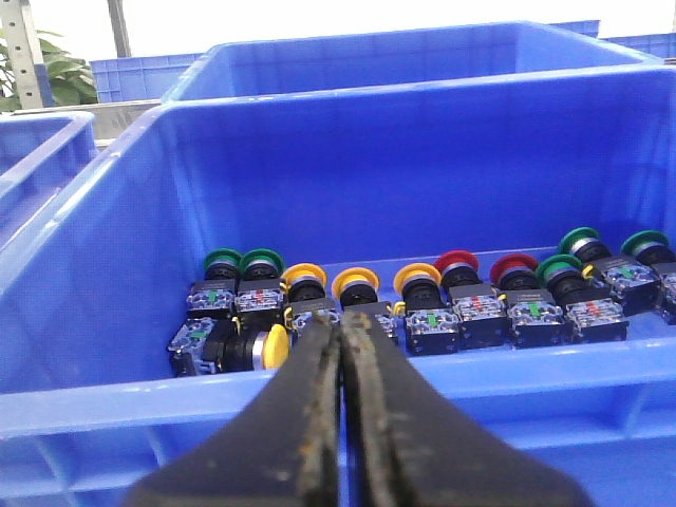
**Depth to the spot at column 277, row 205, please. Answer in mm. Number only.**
448

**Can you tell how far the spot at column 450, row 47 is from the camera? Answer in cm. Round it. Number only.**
72

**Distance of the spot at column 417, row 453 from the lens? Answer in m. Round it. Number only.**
0.07

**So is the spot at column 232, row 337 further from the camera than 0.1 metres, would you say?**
Yes.

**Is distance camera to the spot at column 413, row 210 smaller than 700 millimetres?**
Yes.

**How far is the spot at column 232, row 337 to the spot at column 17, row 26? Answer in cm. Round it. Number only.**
115

